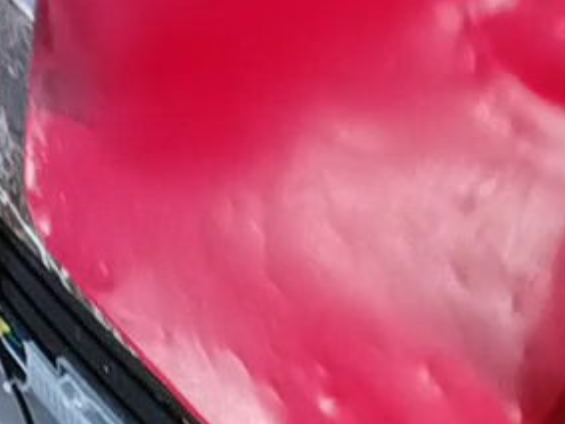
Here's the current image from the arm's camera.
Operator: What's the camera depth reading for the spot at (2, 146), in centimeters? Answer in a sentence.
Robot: The camera is separated from the spot at (2, 146) by 41 centimeters.
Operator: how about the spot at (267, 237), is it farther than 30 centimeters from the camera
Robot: no
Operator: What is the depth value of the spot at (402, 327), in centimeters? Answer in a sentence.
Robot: The spot at (402, 327) lies at roughly 12 centimeters from the camera.
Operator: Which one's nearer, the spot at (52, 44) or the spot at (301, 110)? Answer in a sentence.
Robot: The spot at (52, 44) and the spot at (301, 110) differ in depth, and the closer of them is the spot at (301, 110).
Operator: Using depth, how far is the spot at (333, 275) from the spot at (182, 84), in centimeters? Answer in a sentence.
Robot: Between the spot at (333, 275) and the spot at (182, 84), the distance is 5 centimeters.
